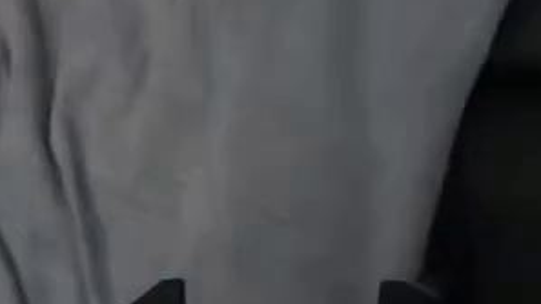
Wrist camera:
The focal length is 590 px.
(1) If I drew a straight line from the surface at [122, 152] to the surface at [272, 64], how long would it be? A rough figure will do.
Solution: 6 cm
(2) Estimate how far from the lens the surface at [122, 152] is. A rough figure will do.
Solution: 19 cm
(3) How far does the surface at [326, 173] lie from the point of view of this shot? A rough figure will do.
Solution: 17 cm
